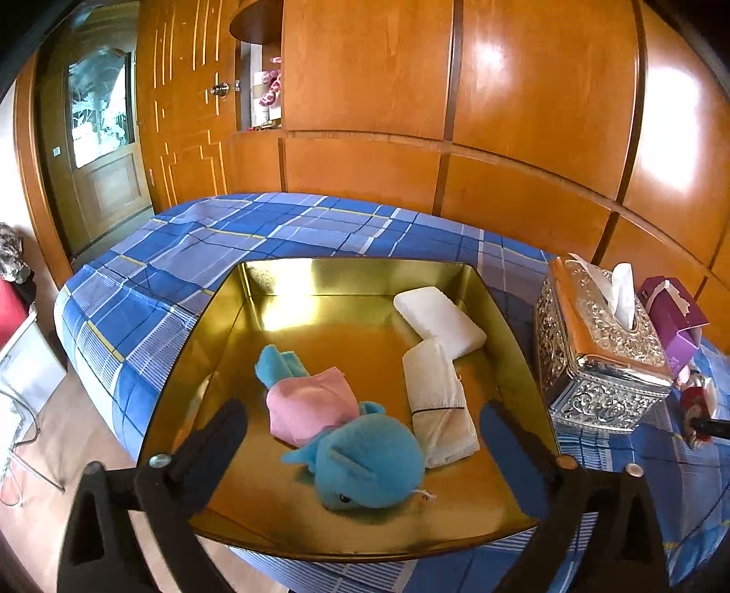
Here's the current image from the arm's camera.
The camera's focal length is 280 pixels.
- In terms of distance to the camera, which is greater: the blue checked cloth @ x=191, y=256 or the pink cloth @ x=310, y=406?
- the blue checked cloth
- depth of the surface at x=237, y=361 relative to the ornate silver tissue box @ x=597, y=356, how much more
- ~4.4 inches
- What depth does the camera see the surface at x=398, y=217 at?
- ~20.6 inches
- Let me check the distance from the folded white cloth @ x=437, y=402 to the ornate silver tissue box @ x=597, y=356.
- ~5.1 inches
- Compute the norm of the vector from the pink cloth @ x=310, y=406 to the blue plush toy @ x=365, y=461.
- ~2.4 inches
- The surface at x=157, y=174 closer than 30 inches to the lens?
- no
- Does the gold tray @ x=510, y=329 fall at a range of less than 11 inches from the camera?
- yes
